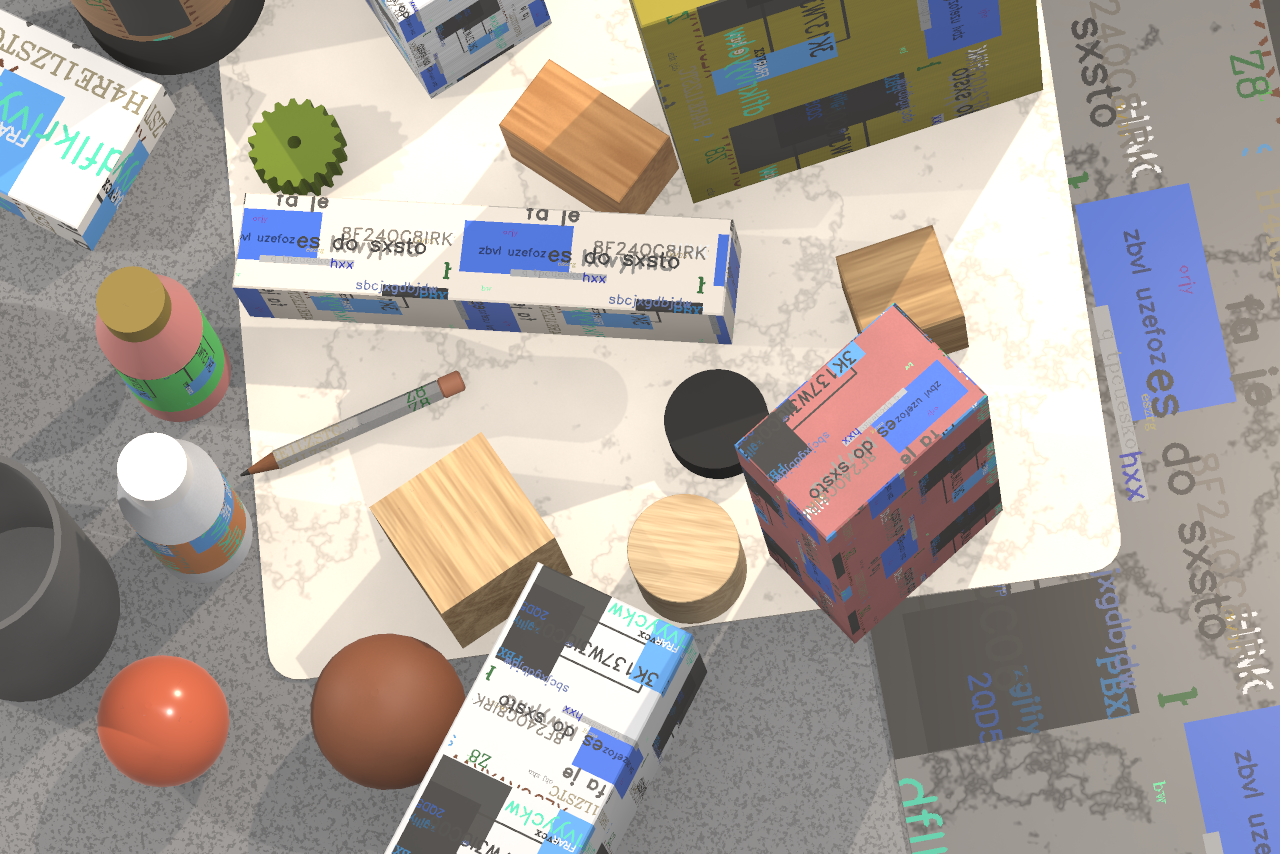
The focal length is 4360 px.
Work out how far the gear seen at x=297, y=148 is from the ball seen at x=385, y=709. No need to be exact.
roughly 0.3 metres
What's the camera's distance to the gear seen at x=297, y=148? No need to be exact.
roughly 2.0 metres
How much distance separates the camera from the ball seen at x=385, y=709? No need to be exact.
roughly 1.8 metres
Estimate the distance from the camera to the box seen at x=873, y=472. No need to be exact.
roughly 1.7 metres
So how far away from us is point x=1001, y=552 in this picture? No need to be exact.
roughly 1.9 metres
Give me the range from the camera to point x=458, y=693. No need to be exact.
roughly 1.8 metres
